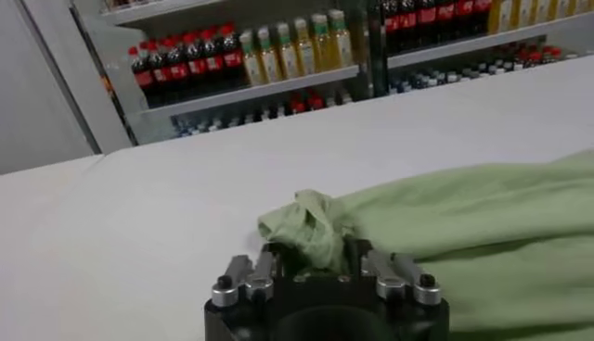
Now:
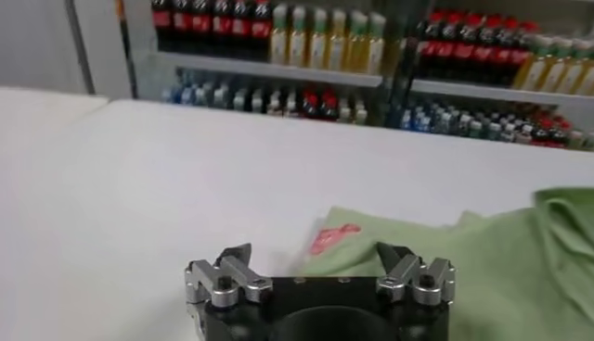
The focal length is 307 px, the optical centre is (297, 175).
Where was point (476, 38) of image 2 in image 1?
[435, 0]
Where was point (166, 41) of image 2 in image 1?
[154, 97]
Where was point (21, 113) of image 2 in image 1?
[36, 188]
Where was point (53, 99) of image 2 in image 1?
[59, 170]
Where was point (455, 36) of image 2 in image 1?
[414, 4]
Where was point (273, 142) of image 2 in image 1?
[252, 146]
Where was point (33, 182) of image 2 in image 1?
[52, 236]
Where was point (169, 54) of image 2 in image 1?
[159, 107]
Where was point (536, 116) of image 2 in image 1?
[525, 53]
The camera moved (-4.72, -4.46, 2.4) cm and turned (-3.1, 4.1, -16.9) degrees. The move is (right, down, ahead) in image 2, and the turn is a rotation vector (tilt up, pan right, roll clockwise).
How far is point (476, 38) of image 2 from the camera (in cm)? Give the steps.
Match in image 1: (435, 0)
Lens distortion: small
With the camera's turn undone = (435, 0) rotated by (3.1, -4.1, 16.9) degrees = (460, 29)
Shift in x = 460 - 476 = -16 px
Pixels from centre = 460 - 297 = 163 px
Depth = (focal length · move right - pixels from centre · move ahead) / shift = (307 · (-4.72) - 163 · 2.4) / (-16) = (-1449.04 - 391.2) / (-16) = -1840.24 / (-16) = 115.0 cm
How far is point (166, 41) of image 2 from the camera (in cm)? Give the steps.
Match in image 1: (154, 97)
Lens distortion: small
With the camera's turn undone = (154, 97) rotated by (3.1, -4.1, 16.9) degrees = (157, 32)
Shift in x = 157 - 166 = -9 px, too small to triangulate
Depth ≈ 116.9 cm
